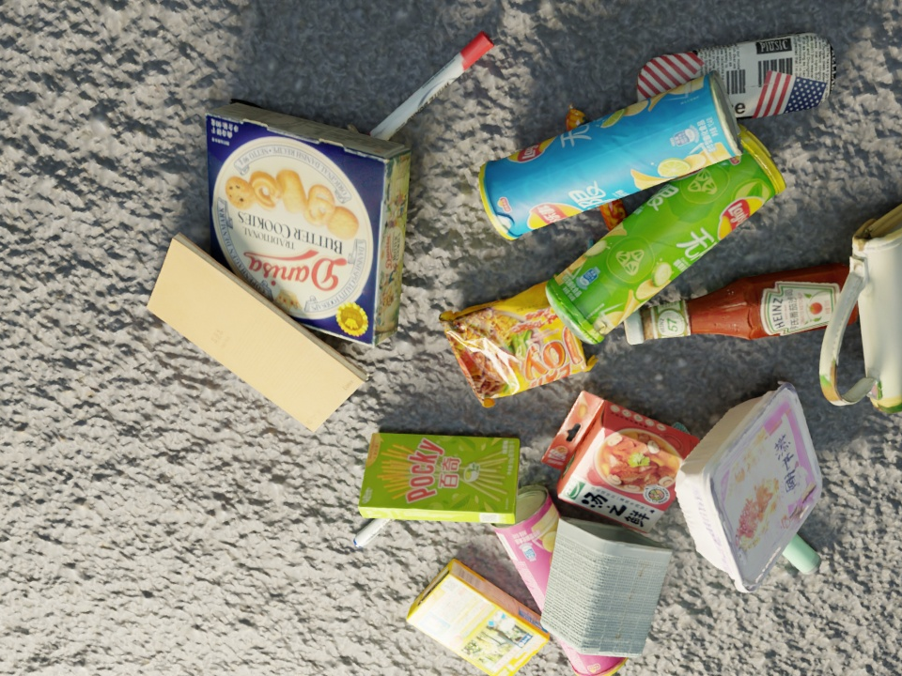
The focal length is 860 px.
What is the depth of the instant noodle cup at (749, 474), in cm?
80.8
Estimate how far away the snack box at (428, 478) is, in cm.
87.2
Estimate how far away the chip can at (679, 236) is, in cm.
74.5
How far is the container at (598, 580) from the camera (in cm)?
84.2
